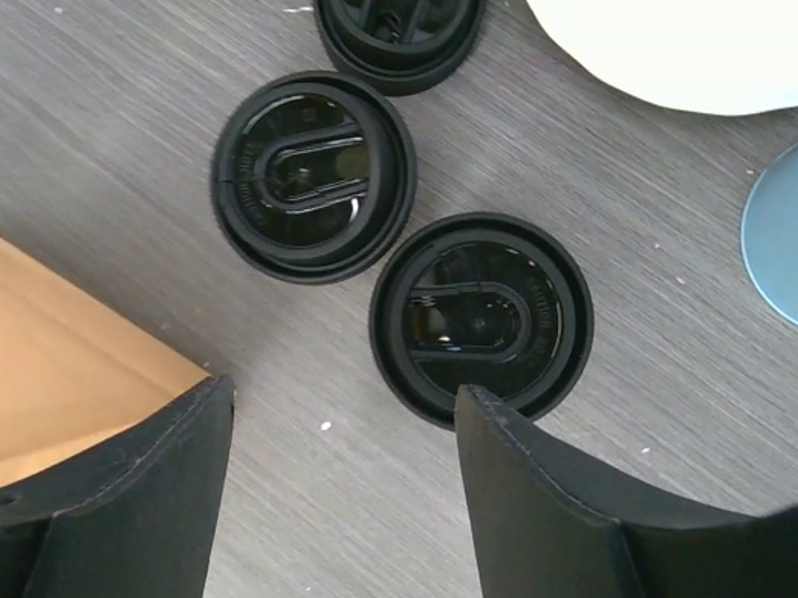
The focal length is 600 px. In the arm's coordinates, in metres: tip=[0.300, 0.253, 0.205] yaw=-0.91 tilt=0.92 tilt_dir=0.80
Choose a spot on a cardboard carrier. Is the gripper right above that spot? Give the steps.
Cardboard carrier: at (46, 445)
Going straight down, the gripper lands at: (385, 378)
Gap right in the picture ≈ -0.104 m
Gap up in the picture ≈ -0.021 m
Picture right, in the arm's axes = (cos(yaw), sin(yaw)) = (cos(-0.91), sin(-0.91)) = (0.614, -0.790)
Picture up, in the arm's axes = (-sin(yaw), cos(yaw)) = (0.790, 0.614)
Move = gap right * picture right + gap up * picture up = -0.104 * (0.614, -0.790) + (-0.021) * (0.790, 0.614) = (-0.080, 0.069) m
New position = tip + move = (0.300, 0.253) + (-0.080, 0.069) = (0.220, 0.322) m
Length of the move = sqrt((-0.080)^2 + 0.069^2) = 0.106 m
Lined up (within 0.02 m)? 0.106 >= 0.02, so no
